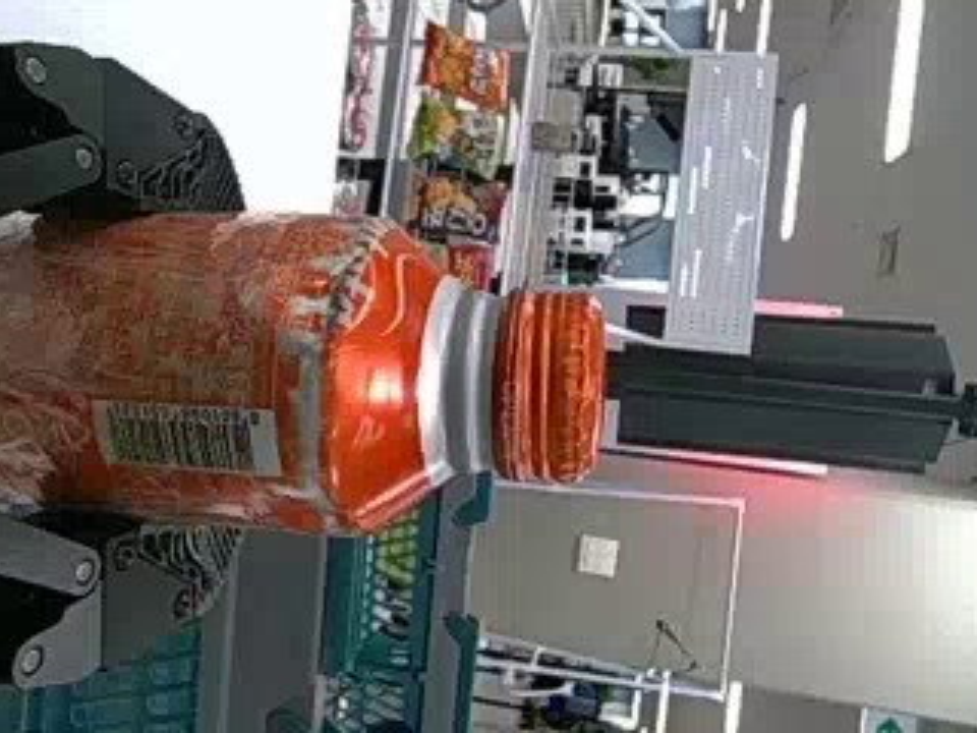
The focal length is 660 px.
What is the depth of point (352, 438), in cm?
11.6
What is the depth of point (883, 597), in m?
2.090
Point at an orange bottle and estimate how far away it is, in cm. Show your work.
Pixel: (221, 371)
Edge pixels: (261, 523), (275, 218)
Size in pixels = sqrt((275 - 261)**2 + (523 - 218)**2) = 305 px
Physical size ~ 5.9 cm
Distance = focal length * physical size / size in pixels = 660 * 5.9 / 305 = 12.8 cm
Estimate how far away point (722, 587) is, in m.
2.183
